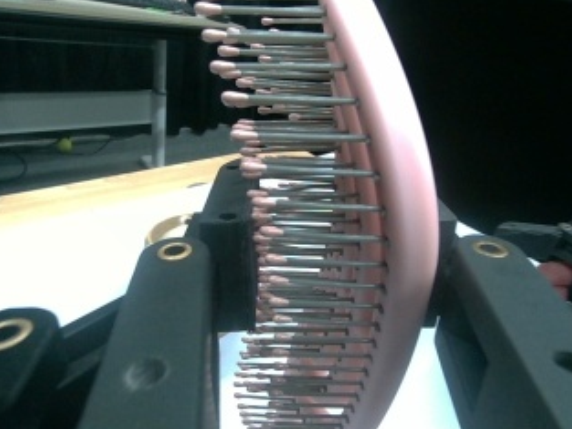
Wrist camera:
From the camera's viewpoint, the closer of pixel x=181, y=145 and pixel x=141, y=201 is pixel x=141, y=201.
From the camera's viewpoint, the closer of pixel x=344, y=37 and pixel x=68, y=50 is pixel x=344, y=37.
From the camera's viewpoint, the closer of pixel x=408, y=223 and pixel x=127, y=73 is pixel x=408, y=223.
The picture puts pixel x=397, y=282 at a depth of 3.1 inches.
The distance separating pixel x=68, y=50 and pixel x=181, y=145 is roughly 34.5 inches.
